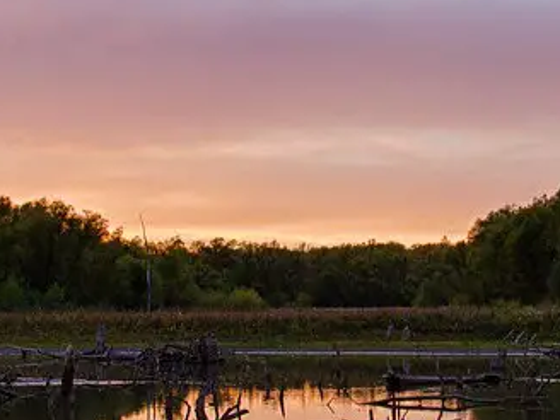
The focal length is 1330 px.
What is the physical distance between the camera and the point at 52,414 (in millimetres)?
36173

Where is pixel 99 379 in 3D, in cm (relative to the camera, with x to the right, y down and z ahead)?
(-642, 613, 4857)

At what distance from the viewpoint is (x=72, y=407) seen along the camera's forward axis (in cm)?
3822

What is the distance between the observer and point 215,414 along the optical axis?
33.5 meters

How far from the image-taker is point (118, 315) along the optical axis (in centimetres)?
7526

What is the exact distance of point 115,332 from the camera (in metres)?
71.6

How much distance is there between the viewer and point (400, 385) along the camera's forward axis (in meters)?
39.3

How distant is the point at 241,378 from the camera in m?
49.5

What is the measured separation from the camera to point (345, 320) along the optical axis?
74.9 metres

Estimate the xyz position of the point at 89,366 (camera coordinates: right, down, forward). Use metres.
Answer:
(-7.68, 6.37, 54.98)

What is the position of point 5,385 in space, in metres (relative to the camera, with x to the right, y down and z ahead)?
(-7.96, 5.14, 39.77)

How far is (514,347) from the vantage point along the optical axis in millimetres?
61450
